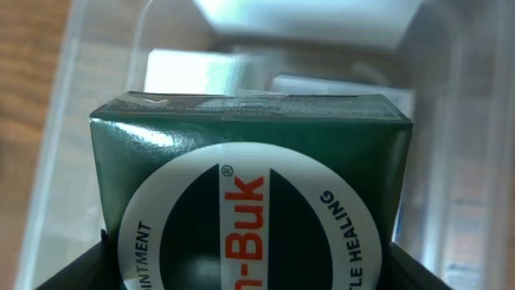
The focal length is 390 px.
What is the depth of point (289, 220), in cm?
7.5
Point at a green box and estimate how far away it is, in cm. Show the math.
Location: (250, 180)
Opposite edges: (104, 218), (394, 219)
Size in pixels = sqrt((394 - 104)**2 + (219 - 218)**2) = 290 px
Actual size ~ 5.8 cm
Distance from the camera = focal length * actual size / size in pixels = 390 * 5.8 / 290 = 7.8 cm
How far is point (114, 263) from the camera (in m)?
0.087
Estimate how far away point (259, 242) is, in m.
0.077
